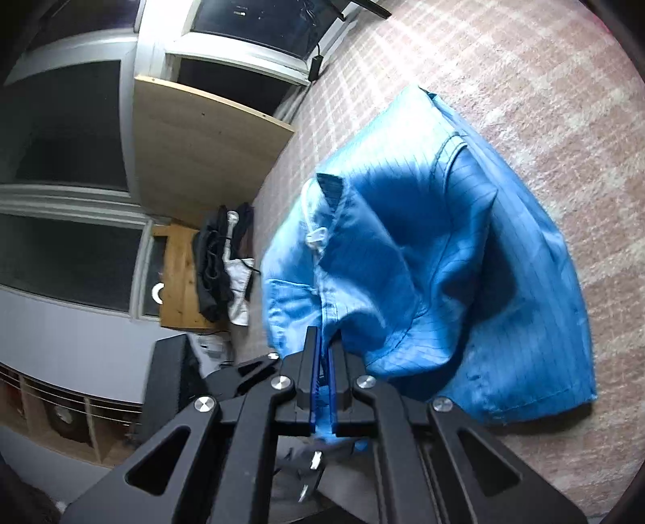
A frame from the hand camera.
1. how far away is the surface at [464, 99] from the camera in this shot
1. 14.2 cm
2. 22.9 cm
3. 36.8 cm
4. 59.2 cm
1. 14.2 cm
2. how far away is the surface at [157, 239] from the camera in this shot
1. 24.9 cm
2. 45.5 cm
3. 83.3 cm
3. 83.3 cm
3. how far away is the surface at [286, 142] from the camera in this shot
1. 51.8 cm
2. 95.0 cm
1. 51.8 cm
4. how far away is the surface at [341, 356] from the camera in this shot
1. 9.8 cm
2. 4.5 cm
1. 9.8 cm
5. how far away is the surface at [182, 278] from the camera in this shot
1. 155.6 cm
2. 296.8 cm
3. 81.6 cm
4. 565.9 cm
3. 81.6 cm
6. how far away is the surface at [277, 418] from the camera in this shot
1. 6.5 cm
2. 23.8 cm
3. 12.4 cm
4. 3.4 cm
1. 6.5 cm
